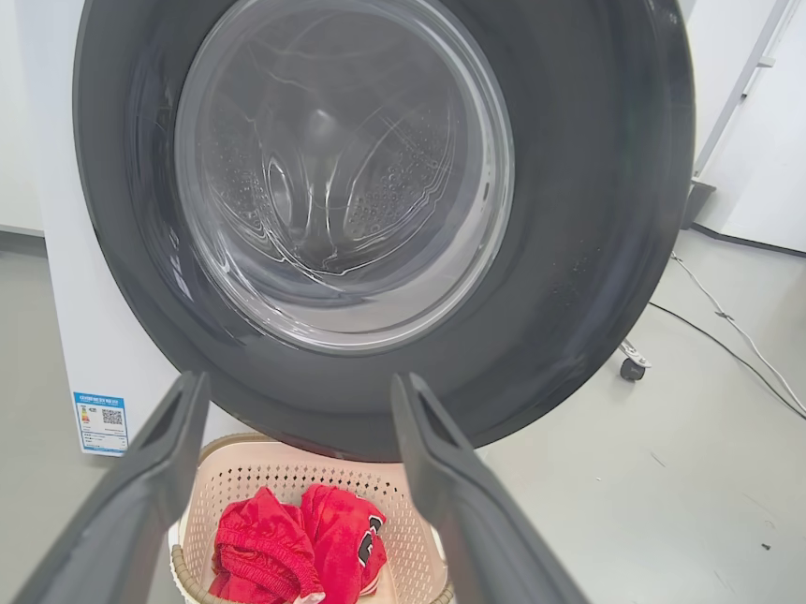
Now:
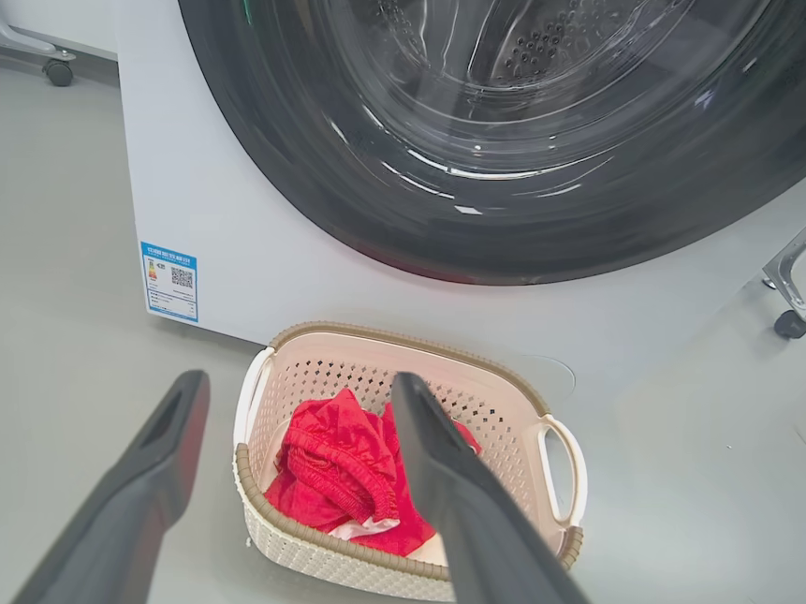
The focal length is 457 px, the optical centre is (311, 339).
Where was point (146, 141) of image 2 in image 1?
[74, 314]
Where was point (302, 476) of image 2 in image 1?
[235, 569]
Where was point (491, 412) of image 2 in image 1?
[388, 485]
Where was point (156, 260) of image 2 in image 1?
[88, 406]
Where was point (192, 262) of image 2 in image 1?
[120, 402]
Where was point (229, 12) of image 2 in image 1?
[132, 225]
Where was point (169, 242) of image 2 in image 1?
[98, 389]
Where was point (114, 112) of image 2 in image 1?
[36, 279]
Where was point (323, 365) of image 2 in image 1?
[243, 471]
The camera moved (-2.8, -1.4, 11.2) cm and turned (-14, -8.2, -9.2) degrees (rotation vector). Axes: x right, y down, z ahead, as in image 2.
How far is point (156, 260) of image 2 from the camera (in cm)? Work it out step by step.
In image 1: (88, 406)
Lens distortion: small
With the camera's turn undone = (88, 406) rotated by (14, 8.2, 9.2) degrees = (165, 264)
Shift in x = 165 − 156 = 9 px, too small to triangulate
Estimated depth ≈ 51.0 cm
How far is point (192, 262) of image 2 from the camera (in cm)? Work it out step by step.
In image 1: (120, 402)
Lens distortion: small
With the camera's turn undone = (120, 402) rotated by (14, 8.2, 9.2) degrees = (194, 265)
Shift in y = 265 − 262 = 3 px, too small to triangulate
Estimated depth ≈ 49.9 cm
